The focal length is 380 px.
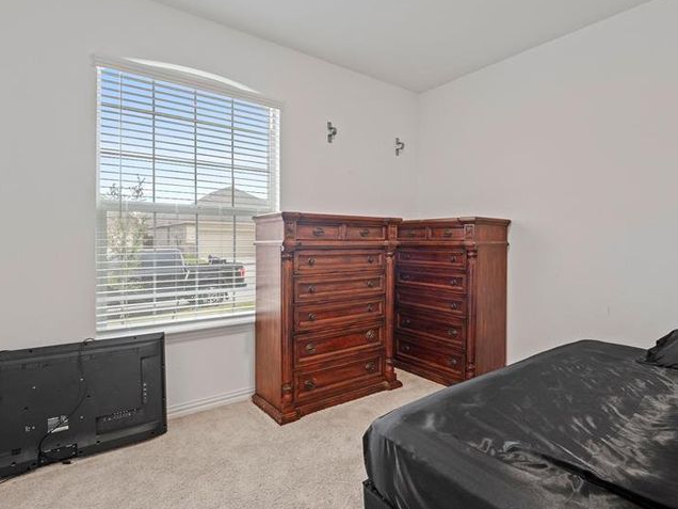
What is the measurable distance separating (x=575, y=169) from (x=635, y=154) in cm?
40

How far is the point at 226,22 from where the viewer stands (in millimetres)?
2834

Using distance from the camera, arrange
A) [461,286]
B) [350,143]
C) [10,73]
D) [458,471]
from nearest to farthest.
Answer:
[458,471] < [10,73] < [461,286] < [350,143]

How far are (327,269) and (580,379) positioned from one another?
5.47 feet

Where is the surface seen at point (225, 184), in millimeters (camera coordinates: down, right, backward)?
(-537, -841, -2979)

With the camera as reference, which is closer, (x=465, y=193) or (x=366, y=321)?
(x=366, y=321)

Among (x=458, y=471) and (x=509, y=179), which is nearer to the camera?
(x=458, y=471)

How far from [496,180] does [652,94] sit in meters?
1.24

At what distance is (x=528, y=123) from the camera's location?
9.98 ft

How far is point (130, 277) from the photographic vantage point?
264 centimetres

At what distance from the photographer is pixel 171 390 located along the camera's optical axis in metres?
2.72

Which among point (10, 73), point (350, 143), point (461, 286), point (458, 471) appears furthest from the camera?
point (350, 143)

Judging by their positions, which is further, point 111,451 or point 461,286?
point 461,286

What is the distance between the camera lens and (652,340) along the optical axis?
236 cm

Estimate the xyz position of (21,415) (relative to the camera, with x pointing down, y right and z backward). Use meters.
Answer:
(0.82, -1.61, -2.13)

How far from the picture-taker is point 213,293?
2952 millimetres

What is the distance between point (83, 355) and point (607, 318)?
336 centimetres

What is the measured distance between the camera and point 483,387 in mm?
1617

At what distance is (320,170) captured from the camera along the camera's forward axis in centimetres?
340

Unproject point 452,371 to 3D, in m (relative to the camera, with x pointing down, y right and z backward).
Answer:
(0.95, 0.94, -3.07)

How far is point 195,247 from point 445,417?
2.15 metres

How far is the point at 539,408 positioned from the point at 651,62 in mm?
2429

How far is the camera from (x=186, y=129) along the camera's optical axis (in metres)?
2.81
